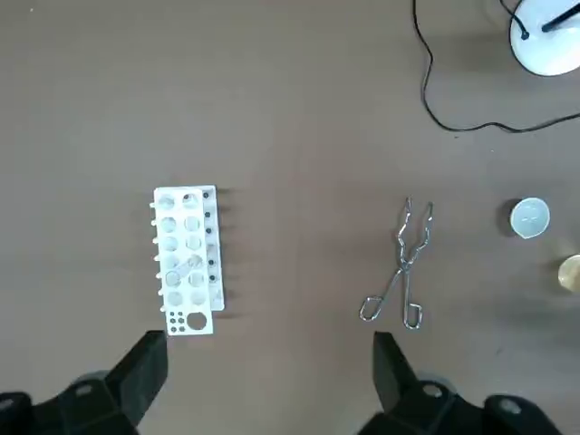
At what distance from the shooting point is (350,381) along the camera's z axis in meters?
0.651

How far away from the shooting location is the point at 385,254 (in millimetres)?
613

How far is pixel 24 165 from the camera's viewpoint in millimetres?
590

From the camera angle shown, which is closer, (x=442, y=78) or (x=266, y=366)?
(x=442, y=78)

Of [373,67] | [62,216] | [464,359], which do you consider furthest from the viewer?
[464,359]

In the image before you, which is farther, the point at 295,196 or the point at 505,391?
the point at 505,391

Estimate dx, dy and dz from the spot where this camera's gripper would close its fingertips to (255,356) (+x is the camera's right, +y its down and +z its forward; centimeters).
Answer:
(-5.8, 19.6, 48.8)

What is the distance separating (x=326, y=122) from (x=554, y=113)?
0.376 metres

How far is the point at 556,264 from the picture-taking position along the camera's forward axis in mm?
616

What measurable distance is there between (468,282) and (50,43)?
2.646ft

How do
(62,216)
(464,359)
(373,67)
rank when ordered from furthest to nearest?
1. (464,359)
2. (62,216)
3. (373,67)

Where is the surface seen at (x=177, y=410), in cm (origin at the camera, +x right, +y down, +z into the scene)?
(-21.7, 35.8, 66.2)

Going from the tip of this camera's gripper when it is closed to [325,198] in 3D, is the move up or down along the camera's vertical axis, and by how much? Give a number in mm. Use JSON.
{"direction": "up", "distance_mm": 92}

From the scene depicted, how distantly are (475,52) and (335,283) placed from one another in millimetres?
443

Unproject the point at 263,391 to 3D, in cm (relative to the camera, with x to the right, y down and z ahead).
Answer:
(-5.3, 31.7, 65.5)

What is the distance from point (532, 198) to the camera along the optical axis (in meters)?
0.596

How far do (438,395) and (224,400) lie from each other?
655 millimetres

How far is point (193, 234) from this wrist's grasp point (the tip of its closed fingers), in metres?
0.380

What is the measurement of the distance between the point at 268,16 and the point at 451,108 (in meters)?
0.330

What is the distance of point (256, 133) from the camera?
0.581m

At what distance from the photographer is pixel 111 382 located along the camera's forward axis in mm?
106

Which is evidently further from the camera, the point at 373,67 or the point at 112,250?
the point at 112,250

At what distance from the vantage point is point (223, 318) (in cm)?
63.2

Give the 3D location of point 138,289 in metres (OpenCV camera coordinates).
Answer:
(-0.273, 0.120, 0.624)

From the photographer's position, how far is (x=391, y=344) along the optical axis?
12.4 cm

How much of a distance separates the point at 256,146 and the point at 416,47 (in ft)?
0.988

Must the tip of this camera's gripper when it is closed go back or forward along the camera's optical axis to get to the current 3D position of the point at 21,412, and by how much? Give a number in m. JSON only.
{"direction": "back", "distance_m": 0.065}
